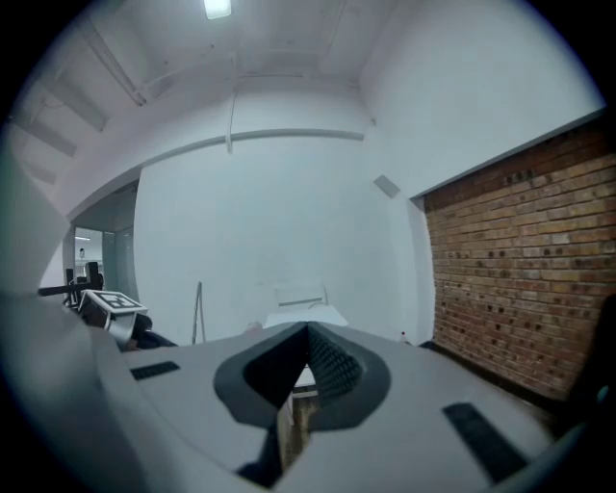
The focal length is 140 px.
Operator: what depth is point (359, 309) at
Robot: 107.3 centimetres, roughly.
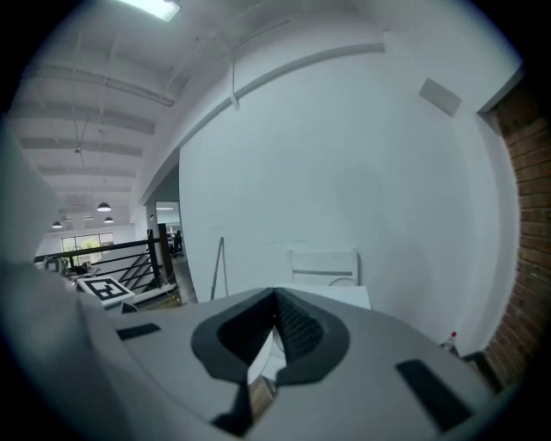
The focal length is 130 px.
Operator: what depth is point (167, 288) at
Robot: 181.2 centimetres, roughly.
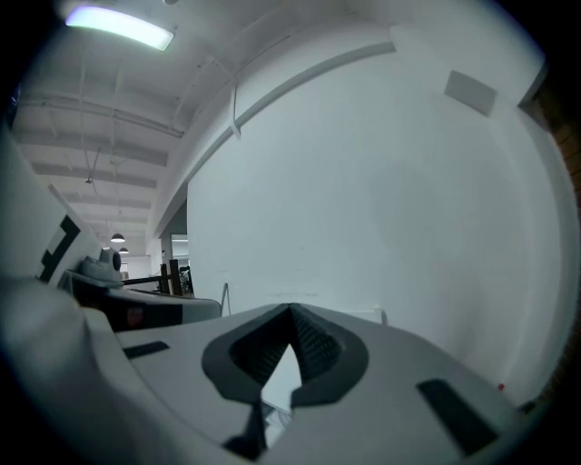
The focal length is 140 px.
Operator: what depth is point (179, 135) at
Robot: 166.0 centimetres, roughly.
